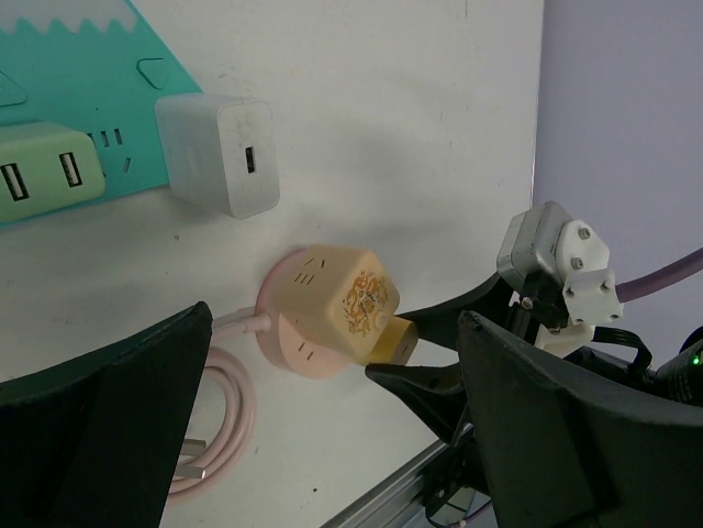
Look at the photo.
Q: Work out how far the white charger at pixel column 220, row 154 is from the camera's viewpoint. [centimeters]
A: 19.3
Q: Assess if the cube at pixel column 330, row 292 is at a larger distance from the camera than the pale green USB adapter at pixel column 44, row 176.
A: Yes
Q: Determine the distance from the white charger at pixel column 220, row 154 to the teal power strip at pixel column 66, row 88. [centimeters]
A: 7.1
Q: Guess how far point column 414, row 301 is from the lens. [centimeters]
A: 48.2
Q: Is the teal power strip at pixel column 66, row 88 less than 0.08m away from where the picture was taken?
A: No
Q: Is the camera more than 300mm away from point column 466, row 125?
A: Yes
